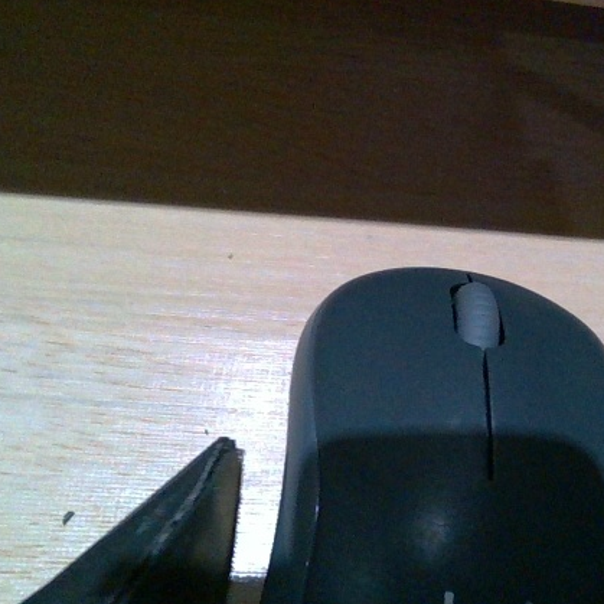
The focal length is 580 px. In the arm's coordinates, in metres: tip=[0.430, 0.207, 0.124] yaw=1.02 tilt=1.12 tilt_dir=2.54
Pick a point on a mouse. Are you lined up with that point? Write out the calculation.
Mouse: pixel (460, 528)
Going straight down, the gripper lands at: (430, 461)
Offset right in the picture: about 0.001 m
Offset up in the picture: about -0.016 m
Picture right, in the arm's axes = (cos(yaw), sin(yaw)) = (cos(1.02), sin(1.02)) = (0.523, 0.852)
Picture up, in the arm's axes = (-sin(yaw), cos(yaw)) = (-0.852, 0.523)
Move = offset right * picture right + offset up * picture up = 0.001 * (0.523, 0.852) + (-0.016) * (-0.852, 0.523) = (0.014, -0.008) m
Target = tip + move = (0.430, 0.207) + (0.014, -0.008) = (0.444, 0.199) m
Distance to move = sqrt(0.014^2 + (-0.008)^2) = 0.016 m
Lined up (within 0.02 m)? 0.016 < 0.02, so yes
